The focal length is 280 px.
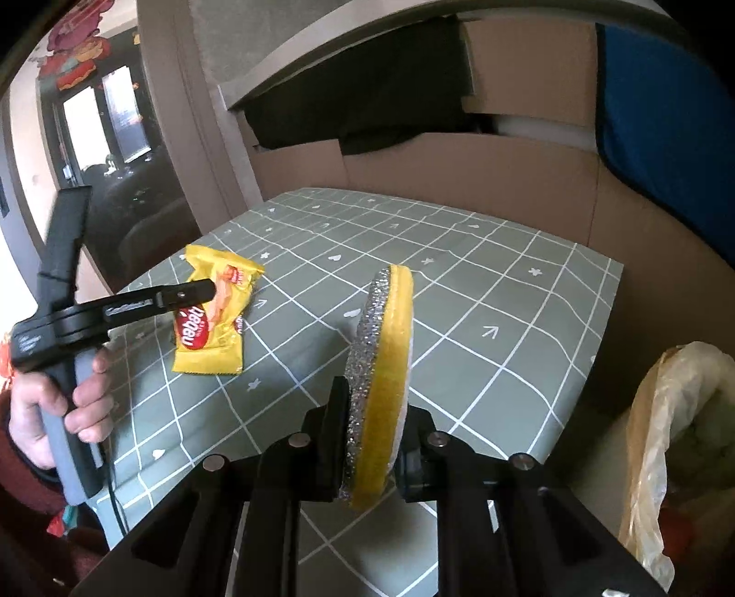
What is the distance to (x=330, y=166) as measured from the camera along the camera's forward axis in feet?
1.765

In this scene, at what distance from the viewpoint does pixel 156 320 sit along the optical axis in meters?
0.290

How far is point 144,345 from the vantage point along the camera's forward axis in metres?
0.254

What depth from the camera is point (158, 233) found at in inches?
48.46

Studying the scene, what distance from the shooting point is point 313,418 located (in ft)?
0.302

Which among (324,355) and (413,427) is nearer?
(413,427)

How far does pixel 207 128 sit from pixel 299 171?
1.364 ft

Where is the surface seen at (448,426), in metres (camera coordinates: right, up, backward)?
(0.048, -0.067, -0.150)

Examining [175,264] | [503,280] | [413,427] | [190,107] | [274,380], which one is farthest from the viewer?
[190,107]

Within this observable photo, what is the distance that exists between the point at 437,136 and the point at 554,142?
0.539ft

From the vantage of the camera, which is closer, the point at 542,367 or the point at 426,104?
the point at 542,367

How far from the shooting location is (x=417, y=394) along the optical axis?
0.171m

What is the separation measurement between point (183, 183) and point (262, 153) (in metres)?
0.304

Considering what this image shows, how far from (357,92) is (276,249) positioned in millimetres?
287

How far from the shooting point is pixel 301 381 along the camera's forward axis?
0.193m

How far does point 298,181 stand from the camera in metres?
0.665

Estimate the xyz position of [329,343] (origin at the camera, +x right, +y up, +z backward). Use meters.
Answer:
(-0.028, -0.025, -0.217)
